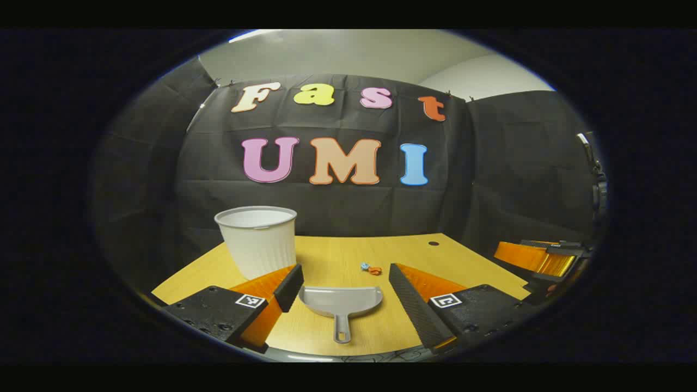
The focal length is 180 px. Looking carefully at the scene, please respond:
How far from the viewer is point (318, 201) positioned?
0.790m

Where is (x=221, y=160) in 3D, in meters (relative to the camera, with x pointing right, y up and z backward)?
(-0.660, 0.221, -0.702)

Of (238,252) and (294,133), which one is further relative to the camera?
(294,133)

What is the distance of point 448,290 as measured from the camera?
0.080 metres

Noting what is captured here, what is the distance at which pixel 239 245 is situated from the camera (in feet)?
0.925

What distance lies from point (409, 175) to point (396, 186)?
9.5cm

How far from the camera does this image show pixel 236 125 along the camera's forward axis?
0.714 m

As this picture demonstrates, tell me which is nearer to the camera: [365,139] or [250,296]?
[250,296]

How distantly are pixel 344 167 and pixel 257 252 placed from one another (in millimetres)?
595

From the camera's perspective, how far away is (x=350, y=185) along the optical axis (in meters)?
0.801

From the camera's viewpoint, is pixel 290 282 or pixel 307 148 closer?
pixel 290 282

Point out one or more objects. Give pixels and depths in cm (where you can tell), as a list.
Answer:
- wooden desktop [348, 250]
- white ribbed garbage bin [258, 239]: 29.0 cm
- grey dustpan [340, 302]

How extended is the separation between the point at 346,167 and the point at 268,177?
1.210 ft

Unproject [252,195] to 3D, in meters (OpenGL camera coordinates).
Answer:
(-0.453, 0.010, -0.724)

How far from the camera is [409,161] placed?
813 millimetres

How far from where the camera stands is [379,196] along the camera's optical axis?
32.16 inches

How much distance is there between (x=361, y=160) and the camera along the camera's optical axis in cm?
79.6

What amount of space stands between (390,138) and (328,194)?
0.447 meters
